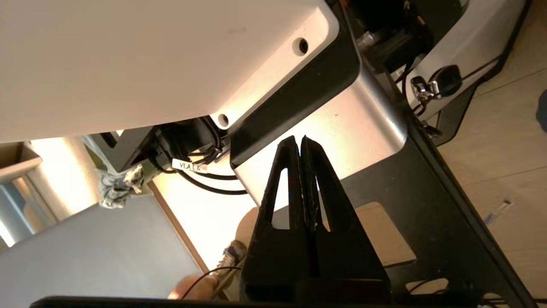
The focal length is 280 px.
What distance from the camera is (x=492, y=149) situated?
649 mm

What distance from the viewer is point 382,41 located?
456 mm

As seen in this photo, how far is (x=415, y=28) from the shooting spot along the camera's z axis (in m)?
0.403

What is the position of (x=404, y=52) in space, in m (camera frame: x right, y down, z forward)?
(0.203, -0.160, 0.430)

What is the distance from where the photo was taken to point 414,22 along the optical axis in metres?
0.400

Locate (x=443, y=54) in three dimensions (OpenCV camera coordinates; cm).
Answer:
(23.4, -13.8, 38.0)

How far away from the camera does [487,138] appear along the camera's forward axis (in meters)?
0.649

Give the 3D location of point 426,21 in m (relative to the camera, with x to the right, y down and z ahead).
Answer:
(0.211, -0.186, 0.382)

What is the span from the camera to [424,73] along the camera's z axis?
405mm

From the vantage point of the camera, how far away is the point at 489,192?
0.691m

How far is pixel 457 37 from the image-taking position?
1.189 ft

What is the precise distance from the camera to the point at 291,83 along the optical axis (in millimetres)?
214

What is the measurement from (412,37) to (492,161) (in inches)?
17.01

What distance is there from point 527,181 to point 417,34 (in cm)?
49.8

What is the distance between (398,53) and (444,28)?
0.242 feet
